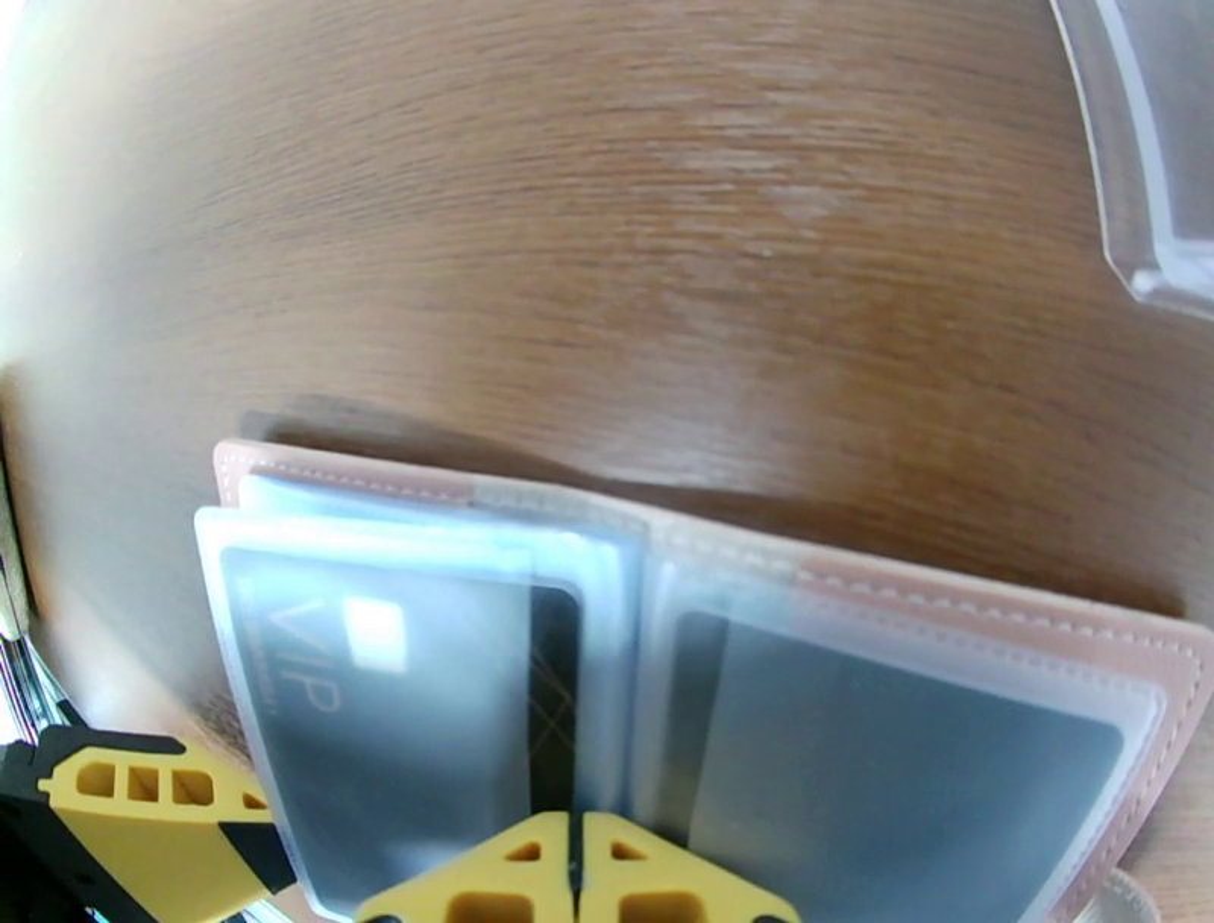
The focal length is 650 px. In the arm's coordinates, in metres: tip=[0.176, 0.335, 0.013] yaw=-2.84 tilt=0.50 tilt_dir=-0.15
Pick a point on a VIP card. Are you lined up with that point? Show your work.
VIP card: pixel (395, 714)
Spot straight below the gripper: (616, 813)
Offset right in the picture ≈ -0.024 m
Offset up in the picture ≈ 0.023 m
Picture right, in the arm's axes = (cos(yaw), sin(yaw)) = (cos(-2.84), sin(-2.84)) = (-0.955, -0.297)
Picture up, in the arm's axes = (-sin(yaw), cos(yaw)) = (0.297, -0.955)
Move = offset right * picture right + offset up * picture up = -0.024 * (-0.955, -0.297) + 0.023 * (0.297, -0.955) = (0.030, -0.015) m
New position = tip + move = (0.176, 0.335) + (0.030, -0.015) = (0.206, 0.320) m
Distance to move = sqrt(0.030^2 + (-0.015)^2) = 0.034 m
Lined up (within 0.02 m)? 0.034 >= 0.02, so no
